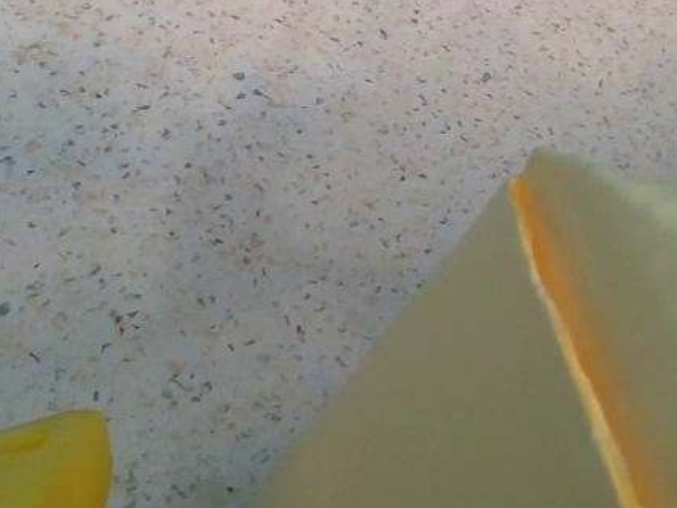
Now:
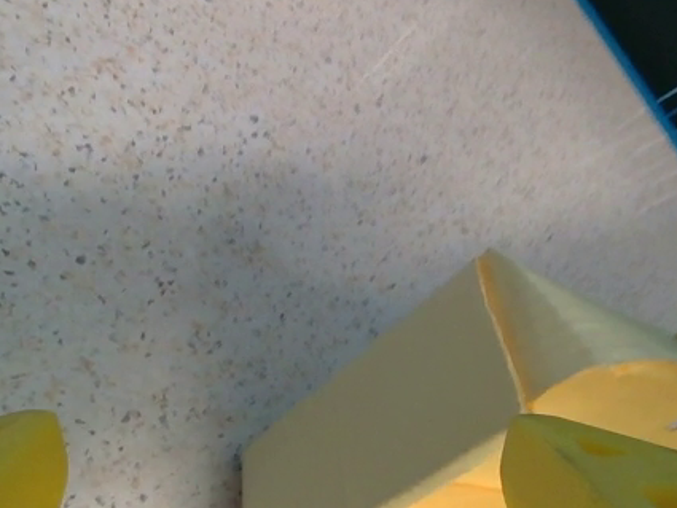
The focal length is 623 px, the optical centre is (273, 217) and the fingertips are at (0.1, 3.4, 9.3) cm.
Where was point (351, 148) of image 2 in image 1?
[379, 86]
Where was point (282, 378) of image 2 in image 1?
[307, 415]
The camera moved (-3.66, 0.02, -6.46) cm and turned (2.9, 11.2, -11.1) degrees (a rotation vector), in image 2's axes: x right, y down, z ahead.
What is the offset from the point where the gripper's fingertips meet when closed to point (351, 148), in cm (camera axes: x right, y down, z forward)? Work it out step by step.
In image 1: (379, 86)
Lens distortion: small
Corrected for the turn = (379, 86) rotated by (-2.9, -11.2, 11.1) degrees = (276, 131)
Shift in x = 276 - 351 = -75 px
Pixels from centre = 276 - 273 = 3 px
Depth = (focal length * move right - pixels from centre * move ahead) / shift = (623 * (-3.66) - 3 * (-6.46)) / (-75) = (-2280.18 - (-19.38)) / (-75) = -2260.8 / (-75) = 30.1 cm
Right of the camera = (x - centre x) * depth / focal length = (351 - 273) * 30.1 / 623 = 3.8 cm
Down from the camera = (y - centre y) * depth / focal length = (148 - 217) * 30.1 / 623 = -3.3 cm
From the fingertips = (right, down, depth) - fingertips = (3.8, -3.3, 30.1) - (0.1, 3.4, 9.3) = (3.7, -6.7, 20.8) cm
Would closing now pinch that exact spot? no
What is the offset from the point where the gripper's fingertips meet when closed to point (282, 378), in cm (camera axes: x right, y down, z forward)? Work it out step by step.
In image 1: (307, 415)
Lens distortion: small
Corrected for the turn = (307, 415) rotated by (-2.9, -11.2, 11.1) degrees = (141, 444)
Shift in x = 141 - 282 = -141 px
Pixels from centre = 141 - 273 = -132 px
Depth = (focal length * move right - pixels from centre * move ahead) / shift = (623 * (-3.66) - (-132) * (-6.46)) / (-141) = (-2280.18 - 852.72) / (-141) = -3132.9 / (-141) = 22.2 cm
Right of the camera = (x - centre x) * depth / focal length = (282 - 273) * 22.2 / 623 = 0.3 cm
Down from the camera = (y - centre y) * depth / focal length = (378 - 217) * 22.2 / 623 = 5.7 cm
From the fingertips = (right, down, depth) - fingertips = (0.3, 5.7, 22.2) - (0.1, 3.4, 9.3) = (0.2, 2.3, 12.9) cm
Would closing now pinch that exact spot? no
